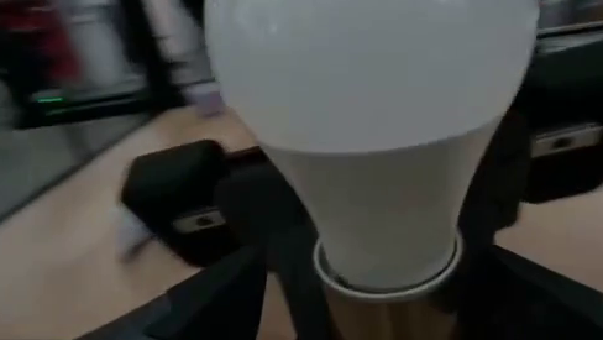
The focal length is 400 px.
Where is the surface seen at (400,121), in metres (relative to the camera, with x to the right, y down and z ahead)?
(0.015, -0.007, 0.060)

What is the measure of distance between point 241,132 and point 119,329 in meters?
0.396

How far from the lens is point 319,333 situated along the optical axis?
108 mm

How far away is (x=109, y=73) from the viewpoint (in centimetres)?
63.8

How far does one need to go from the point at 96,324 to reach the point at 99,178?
22.7 cm

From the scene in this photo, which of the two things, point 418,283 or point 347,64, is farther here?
point 418,283

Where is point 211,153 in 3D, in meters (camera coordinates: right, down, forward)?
(-0.035, -0.006, 0.161)

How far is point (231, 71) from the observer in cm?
6.7

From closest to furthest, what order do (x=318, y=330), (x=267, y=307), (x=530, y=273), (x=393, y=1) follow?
1. (x=393, y=1)
2. (x=530, y=273)
3. (x=318, y=330)
4. (x=267, y=307)

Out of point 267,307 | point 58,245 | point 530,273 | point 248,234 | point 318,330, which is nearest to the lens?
point 530,273

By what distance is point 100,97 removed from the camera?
65.1cm

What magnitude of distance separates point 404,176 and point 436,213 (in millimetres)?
14

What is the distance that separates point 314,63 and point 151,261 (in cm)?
22.9

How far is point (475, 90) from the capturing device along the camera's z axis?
0.197 feet

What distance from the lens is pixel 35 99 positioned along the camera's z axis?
0.647 metres

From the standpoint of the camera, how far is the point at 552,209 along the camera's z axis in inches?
8.71

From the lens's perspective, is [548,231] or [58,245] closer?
[548,231]

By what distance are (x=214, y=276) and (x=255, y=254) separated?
0.016m

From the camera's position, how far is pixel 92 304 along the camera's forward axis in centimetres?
22.9

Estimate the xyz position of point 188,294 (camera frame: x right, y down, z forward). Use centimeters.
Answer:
(-2.1, 2.3, 7.6)

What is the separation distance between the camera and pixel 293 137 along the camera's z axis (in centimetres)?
6.6

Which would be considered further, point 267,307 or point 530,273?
point 267,307

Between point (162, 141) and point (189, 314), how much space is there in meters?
0.436
